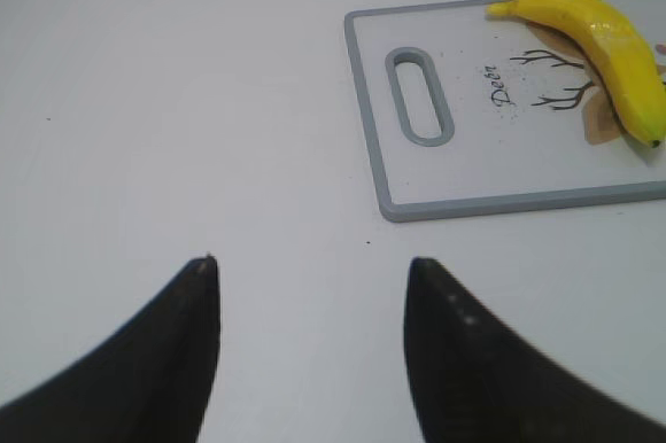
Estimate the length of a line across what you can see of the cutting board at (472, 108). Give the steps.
Actual span ≈ 19.4 cm
Opposite edges: (362, 119), (606, 95)
Span in pixels = √((606 − 362)² + (119 − 95)²) = 245 px
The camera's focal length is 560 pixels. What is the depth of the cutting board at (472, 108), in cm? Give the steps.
Depth = focal length × actual span / span in pixels = 560 × 19.4 / 245 = 44.3 cm
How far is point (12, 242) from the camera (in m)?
0.402
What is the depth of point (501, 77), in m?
0.469
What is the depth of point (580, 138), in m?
0.425
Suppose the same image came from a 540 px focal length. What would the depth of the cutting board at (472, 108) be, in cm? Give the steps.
Depth = focal length × actual span / span in pixels = 540 × 19.4 / 245 = 42.8 cm
